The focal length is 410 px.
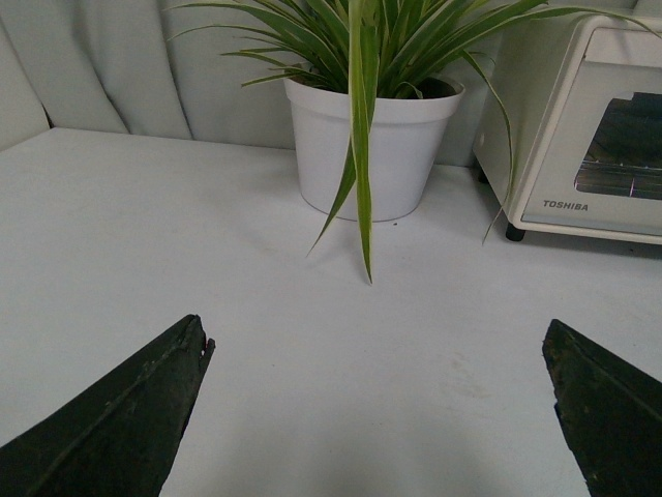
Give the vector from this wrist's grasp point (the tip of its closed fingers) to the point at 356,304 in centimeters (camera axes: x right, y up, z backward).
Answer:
(1.1, -1.8, -22.1)

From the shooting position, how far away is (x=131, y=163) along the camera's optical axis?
52.1cm

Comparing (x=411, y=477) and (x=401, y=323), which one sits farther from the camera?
(x=401, y=323)

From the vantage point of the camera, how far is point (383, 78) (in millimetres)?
375

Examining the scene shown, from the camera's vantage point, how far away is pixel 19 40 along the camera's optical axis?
0.524 meters

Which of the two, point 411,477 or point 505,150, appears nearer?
point 411,477

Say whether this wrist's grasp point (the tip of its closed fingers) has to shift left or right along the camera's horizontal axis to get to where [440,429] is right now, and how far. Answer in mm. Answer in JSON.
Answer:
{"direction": "right", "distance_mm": 55}

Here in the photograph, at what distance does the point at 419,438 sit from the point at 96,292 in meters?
0.257

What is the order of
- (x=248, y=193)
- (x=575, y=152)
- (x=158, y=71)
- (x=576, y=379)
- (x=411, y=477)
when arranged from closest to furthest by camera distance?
(x=576, y=379), (x=411, y=477), (x=575, y=152), (x=248, y=193), (x=158, y=71)

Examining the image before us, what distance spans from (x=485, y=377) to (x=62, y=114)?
2.118ft

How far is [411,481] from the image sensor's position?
0.694 feet

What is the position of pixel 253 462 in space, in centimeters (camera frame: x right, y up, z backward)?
(-4.0, -10.8, -21.4)

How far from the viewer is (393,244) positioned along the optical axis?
0.401m

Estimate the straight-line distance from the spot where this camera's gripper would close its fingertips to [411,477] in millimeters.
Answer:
150

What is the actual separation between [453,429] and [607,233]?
0.260m

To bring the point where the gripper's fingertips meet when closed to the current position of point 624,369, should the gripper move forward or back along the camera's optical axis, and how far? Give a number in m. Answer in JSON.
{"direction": "back", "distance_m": 0.022}

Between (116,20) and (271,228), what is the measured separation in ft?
1.117

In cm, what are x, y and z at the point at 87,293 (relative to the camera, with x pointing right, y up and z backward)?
(-18.8, -3.0, -31.6)

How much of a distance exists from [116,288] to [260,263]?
115 mm

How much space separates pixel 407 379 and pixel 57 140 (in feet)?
1.895

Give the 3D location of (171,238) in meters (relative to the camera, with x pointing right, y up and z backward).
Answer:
(-0.149, 0.015, -0.385)

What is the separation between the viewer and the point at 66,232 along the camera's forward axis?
383 mm

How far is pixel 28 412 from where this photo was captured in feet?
0.755

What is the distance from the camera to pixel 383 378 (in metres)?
0.266

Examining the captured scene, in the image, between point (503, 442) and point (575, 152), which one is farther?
point (575, 152)

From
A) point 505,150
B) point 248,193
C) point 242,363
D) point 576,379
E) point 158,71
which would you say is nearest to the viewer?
point 576,379

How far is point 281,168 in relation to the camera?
0.541m
